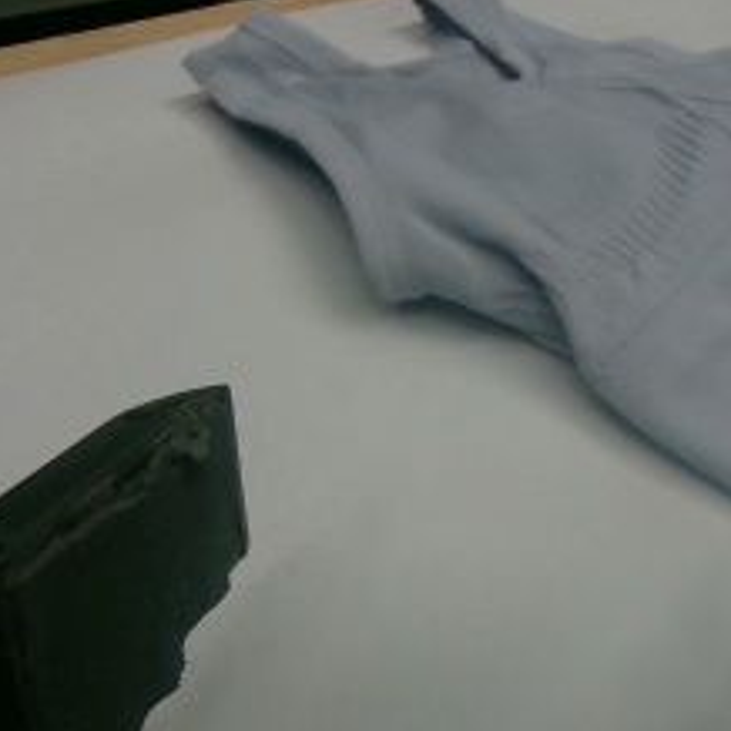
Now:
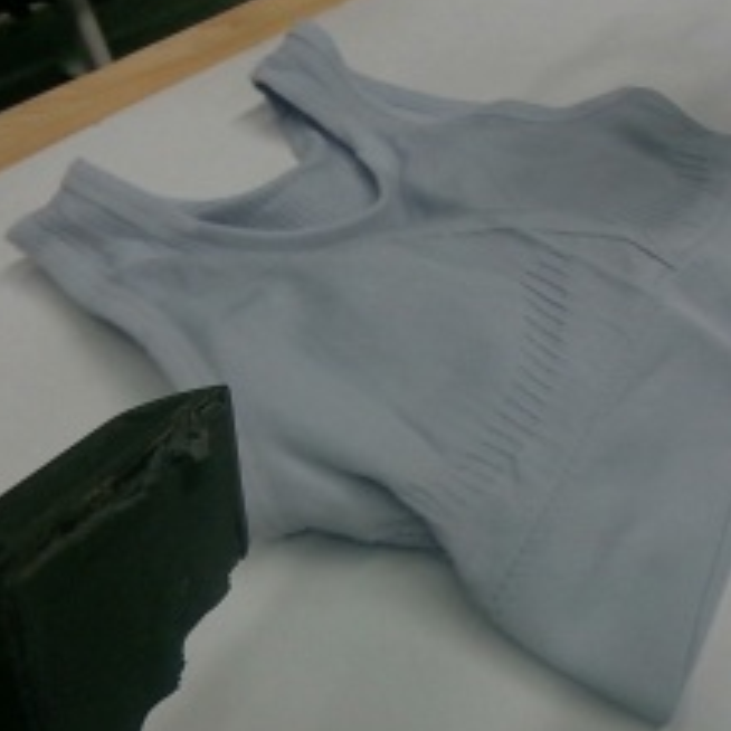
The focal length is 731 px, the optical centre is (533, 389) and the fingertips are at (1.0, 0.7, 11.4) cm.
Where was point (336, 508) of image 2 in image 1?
[460, 268]
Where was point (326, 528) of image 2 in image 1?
[447, 295]
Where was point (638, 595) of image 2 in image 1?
out of view
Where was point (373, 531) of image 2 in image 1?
[491, 301]
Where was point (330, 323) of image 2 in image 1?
[472, 135]
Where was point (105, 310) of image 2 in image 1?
[262, 118]
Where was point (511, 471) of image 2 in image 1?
[630, 270]
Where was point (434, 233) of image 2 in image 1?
[578, 83]
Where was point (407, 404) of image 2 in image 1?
[535, 208]
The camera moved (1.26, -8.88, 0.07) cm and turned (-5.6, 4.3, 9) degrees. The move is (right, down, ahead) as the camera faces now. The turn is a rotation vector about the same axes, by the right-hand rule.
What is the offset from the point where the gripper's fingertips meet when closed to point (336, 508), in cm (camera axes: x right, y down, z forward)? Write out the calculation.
In image 1: (460, 268)
Lens distortion: small
With the camera's turn undone = (460, 268) rotated by (5.6, -4.3, -9) degrees = (378, 209)
Parallax in y = 209 - 508 = -299 px
Pixels from centre = 209 - 389 = -180 px
Depth = (focal length * move down - pixels from centre * move ahead) / parallax = (731 * (-8.88) - (-180) * 0.07) / (-299) = (-6491.28 - (-12.6)) / (-299) = -6478.68 / (-299) = 21.7 cm
Right of the camera = (x - centre x) * depth / focal length = (336 - 533) * 21.7 / 731 = -5.8 cm
Down from the camera = (y - centre y) * depth / focal length = (508 - 389) * 21.7 / 731 = 3.5 cm
From the fingertips = (right, down, depth) - fingertips = (-5.8, 3.5, 21.7) - (1.0, 0.7, 11.4) = (-6.8, 2.8, 10.3) cm
Between the fingers? no
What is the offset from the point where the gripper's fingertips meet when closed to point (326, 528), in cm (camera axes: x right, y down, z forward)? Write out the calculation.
In image 1: (447, 295)
Lens distortion: small
With the camera's turn undone = (447, 295) rotated by (5.6, -4.3, -9) degrees = (369, 239)
Parallax in y = 239 - 528 = -289 px
Pixels from centre = 239 - 389 = -150 px
Depth = (focal length * move down - pixels from centre * move ahead) / parallax = (731 * (-8.88) - (-150) * 0.07) / (-289) = (-6491.28 - (-10.5)) / (-289) = -6480.78 / (-289) = 22.4 cm
Right of the camera = (x - centre x) * depth / focal length = (326 - 533) * 22.4 / 731 = -6.3 cm
Down from the camera = (y - centre y) * depth / focal length = (528 - 389) * 22.4 / 731 = 4.3 cm
From the fingertips = (right, down, depth) - fingertips = (-6.3, 4.3, 22.4) - (1.0, 0.7, 11.4) = (-7.3, 3.6, 11.0) cm
Between the fingers? no
